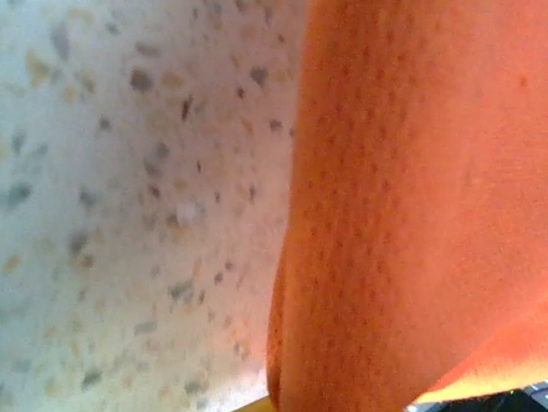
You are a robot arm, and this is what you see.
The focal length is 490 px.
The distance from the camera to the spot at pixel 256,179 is seventy-four millimetres.
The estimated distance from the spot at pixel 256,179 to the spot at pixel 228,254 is thirteen millimetres.
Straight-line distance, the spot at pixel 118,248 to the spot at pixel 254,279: twenty-nine millimetres.
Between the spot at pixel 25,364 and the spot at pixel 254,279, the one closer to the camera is the spot at pixel 25,364.
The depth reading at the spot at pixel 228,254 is seventy-eight millimetres.
